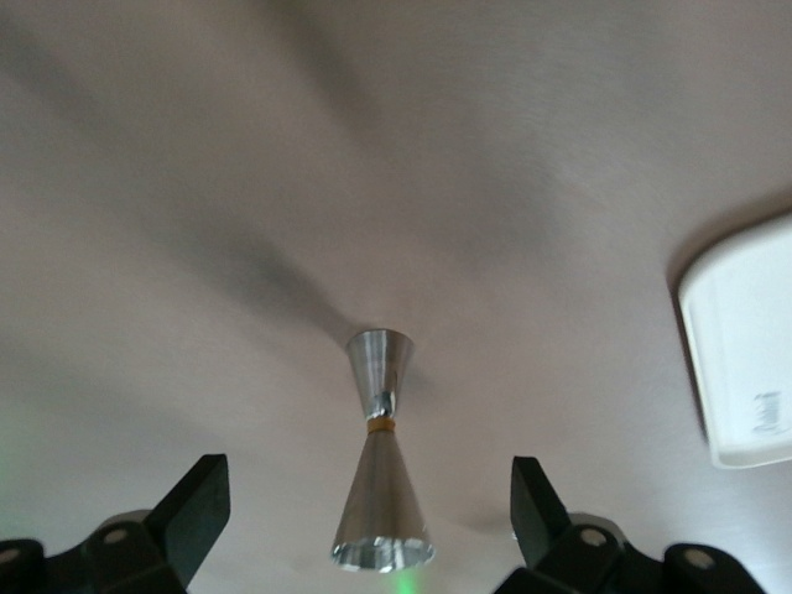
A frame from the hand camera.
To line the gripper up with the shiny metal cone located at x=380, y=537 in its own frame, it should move 0.2 centimeters right and 3.8 centimeters down.
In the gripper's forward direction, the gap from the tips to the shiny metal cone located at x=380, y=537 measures 3.0 centimeters.
